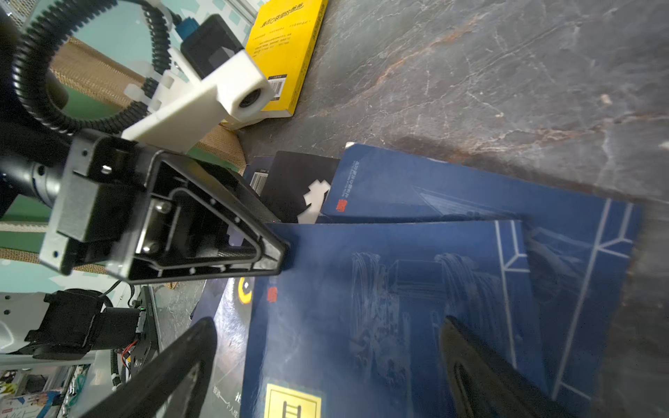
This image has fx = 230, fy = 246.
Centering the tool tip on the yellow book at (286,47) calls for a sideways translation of 6 cm to the left.
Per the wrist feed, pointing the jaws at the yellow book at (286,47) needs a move up.
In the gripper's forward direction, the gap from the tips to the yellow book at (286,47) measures 33 cm.
